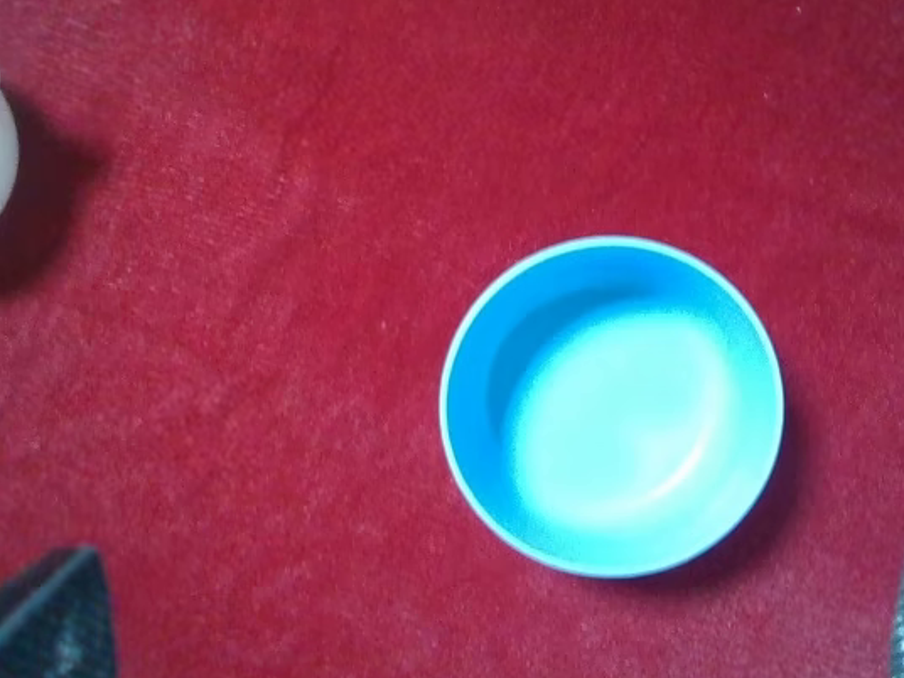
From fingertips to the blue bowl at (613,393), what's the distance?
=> Around 27.7 cm
